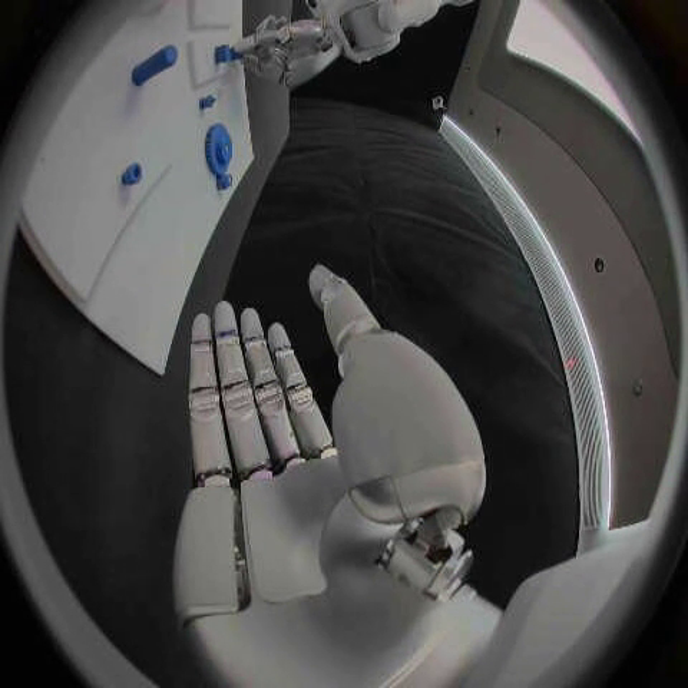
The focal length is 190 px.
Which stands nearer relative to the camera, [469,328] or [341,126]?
[469,328]

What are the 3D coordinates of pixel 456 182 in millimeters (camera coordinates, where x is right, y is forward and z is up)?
(917, 1129, 1001)

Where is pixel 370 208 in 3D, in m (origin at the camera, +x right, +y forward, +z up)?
(0.162, 0.876, 0.547)

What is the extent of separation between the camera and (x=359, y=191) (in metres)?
0.922

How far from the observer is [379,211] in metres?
0.874

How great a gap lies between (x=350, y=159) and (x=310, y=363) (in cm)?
112.8

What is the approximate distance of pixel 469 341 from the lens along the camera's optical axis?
0.681 meters

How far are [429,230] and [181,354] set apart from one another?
1069 millimetres

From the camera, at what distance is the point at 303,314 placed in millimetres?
657

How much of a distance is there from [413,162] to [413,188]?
0.359m

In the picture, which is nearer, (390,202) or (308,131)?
(390,202)

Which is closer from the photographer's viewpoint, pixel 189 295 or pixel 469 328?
pixel 189 295

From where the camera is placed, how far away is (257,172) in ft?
1.246

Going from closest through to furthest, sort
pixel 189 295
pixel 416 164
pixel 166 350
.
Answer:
1. pixel 166 350
2. pixel 189 295
3. pixel 416 164

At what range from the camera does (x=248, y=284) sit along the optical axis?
683mm

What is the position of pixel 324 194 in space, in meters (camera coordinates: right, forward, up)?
(-0.073, 0.888, 0.623)

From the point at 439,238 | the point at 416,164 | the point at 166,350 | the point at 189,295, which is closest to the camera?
the point at 166,350

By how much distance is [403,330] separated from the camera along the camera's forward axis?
2.160 ft

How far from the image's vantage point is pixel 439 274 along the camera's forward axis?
77.5 cm

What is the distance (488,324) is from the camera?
0.718 m

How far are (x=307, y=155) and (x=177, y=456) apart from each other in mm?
1408

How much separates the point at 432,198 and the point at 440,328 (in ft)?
2.503

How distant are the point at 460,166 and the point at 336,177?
4.266 ft
